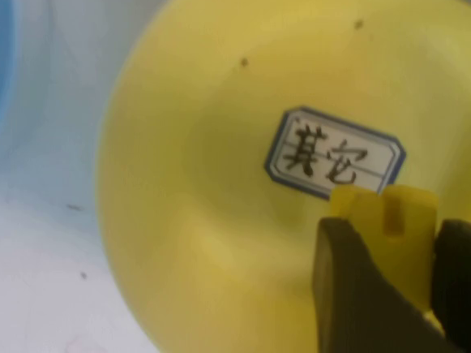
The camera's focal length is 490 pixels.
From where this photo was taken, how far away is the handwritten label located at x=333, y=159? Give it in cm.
15 cm

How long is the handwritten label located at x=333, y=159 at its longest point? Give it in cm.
4 cm

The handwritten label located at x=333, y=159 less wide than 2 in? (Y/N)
Y

